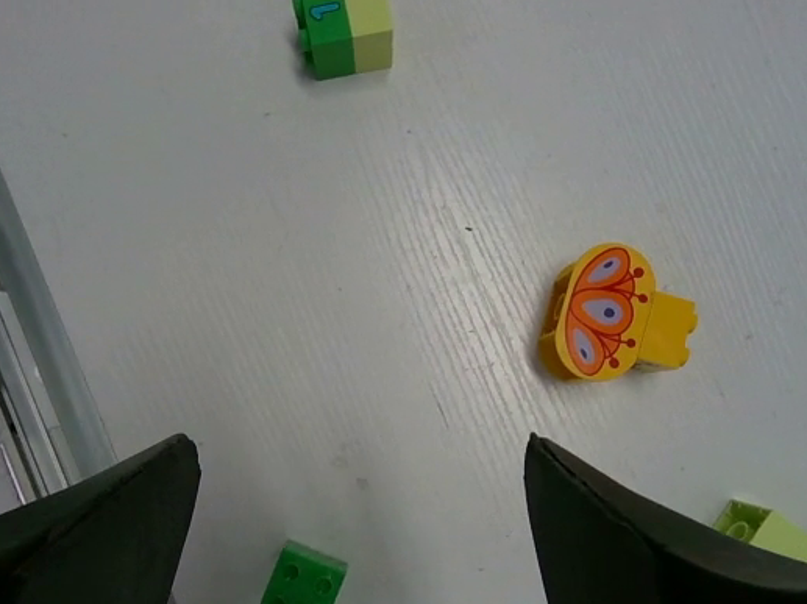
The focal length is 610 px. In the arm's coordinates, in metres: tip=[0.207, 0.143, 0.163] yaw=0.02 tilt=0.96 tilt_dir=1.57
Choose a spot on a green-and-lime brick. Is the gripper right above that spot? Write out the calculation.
Green-and-lime brick: at (342, 30)
Spot straight below the gripper: (363, 439)
Offset right in the picture ≈ -0.011 m
Offset up in the picture ≈ 0.186 m
Picture right, in the arm's axes = (cos(yaw), sin(yaw)) = (cos(0.02), sin(0.02)) = (1.000, 0.020)
Picture up, in the arm's axes = (-sin(yaw), cos(yaw)) = (-0.020, 1.000)
Move = offset right × picture right + offset up × picture up = -0.011 × (1.000, 0.020) + 0.186 × (-0.020, 1.000) = (-0.015, 0.186) m
Goal = tip + move = (0.207, 0.143) + (-0.015, 0.186) = (0.192, 0.329) m
Distance to move = √((-0.015)² + 0.186²) = 0.187 m
Lined up (within 0.02 m)? 0.187 ≥ 0.02, so no
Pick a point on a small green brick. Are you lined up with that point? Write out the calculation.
Small green brick: at (303, 586)
Spot straight below the gripper: (363, 439)
Offset right in the picture ≈ -0.026 m
Offset up in the picture ≈ -0.066 m
Picture right, in the arm's axes = (cos(yaw), sin(yaw)) = (cos(0.02), sin(0.02)) = (1.000, 0.020)
Picture up, in the arm's axes = (-sin(yaw), cos(yaw)) = (-0.020, 1.000)
Move = offset right × picture right + offset up × picture up = -0.026 × (1.000, 0.020) + (-0.066) × (-0.020, 1.000) = (-0.025, -0.067) m
Goal = tip + move = (0.207, 0.143) + (-0.025, -0.067) = (0.182, 0.076) m
Distance to move = √((-0.025)² + (-0.067)²) = 0.072 m
Lined up (within 0.02 m)? 0.072 ≥ 0.02, so no
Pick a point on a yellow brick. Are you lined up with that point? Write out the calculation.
Yellow brick: at (612, 314)
Spot straight below the gripper: (363, 439)
Offset right in the picture ≈ 0.110 m
Offset up in the picture ≈ 0.057 m
Picture right, in the arm's axes = (cos(yaw), sin(yaw)) = (cos(0.02), sin(0.02)) = (1.000, 0.020)
Picture up, in the arm's axes = (-sin(yaw), cos(yaw)) = (-0.020, 1.000)
Move = offset right × picture right + offset up × picture up = 0.110 × (1.000, 0.020) + 0.057 × (-0.020, 1.000) = (0.109, 0.059) m
Goal = tip + move = (0.207, 0.143) + (0.109, 0.059) = (0.316, 0.202) m
Distance to move = √(0.109² + 0.059²) = 0.124 m
Lined up (within 0.02 m)? 0.124 ≥ 0.02, so no
